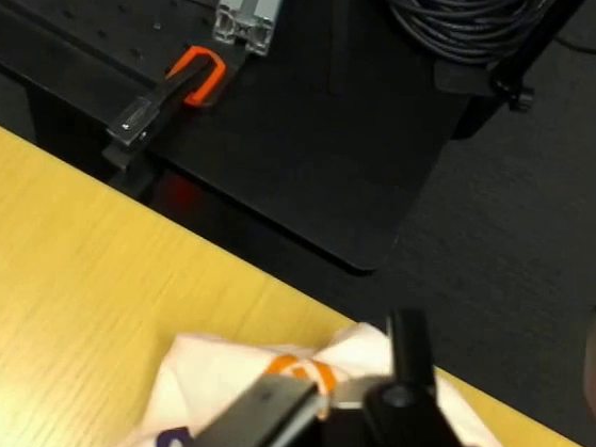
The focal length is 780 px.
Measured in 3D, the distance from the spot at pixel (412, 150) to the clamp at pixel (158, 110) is 0.184m.
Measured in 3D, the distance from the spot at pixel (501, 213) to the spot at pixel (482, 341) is 0.262m.
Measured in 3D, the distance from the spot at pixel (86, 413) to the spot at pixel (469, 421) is 0.235m.
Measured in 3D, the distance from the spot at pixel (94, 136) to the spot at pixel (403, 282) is 0.868m.
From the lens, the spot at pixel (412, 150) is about 0.584m away.
